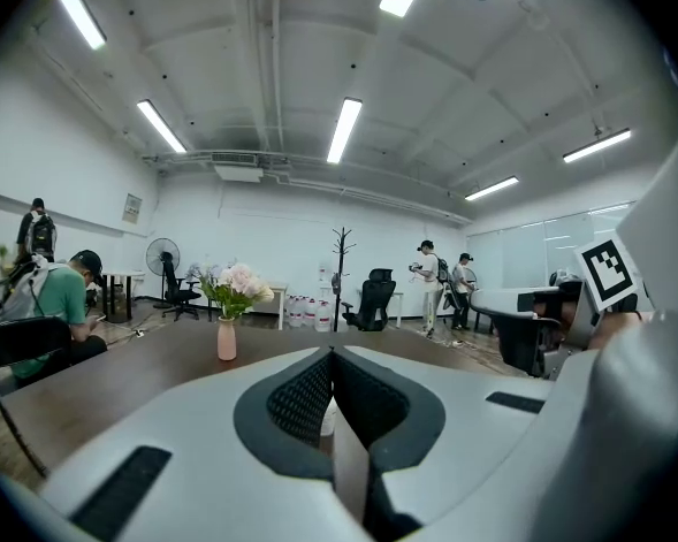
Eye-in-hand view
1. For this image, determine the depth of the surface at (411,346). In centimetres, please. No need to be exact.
68 centimetres
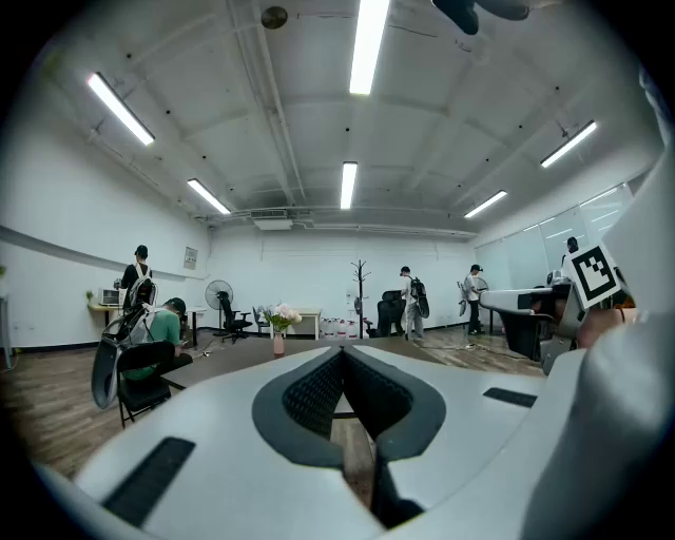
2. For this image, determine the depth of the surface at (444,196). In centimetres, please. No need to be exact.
369 centimetres
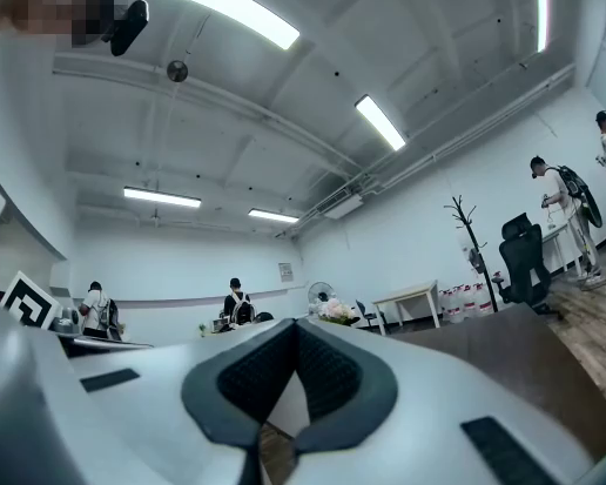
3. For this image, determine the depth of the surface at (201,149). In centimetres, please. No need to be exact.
226 centimetres
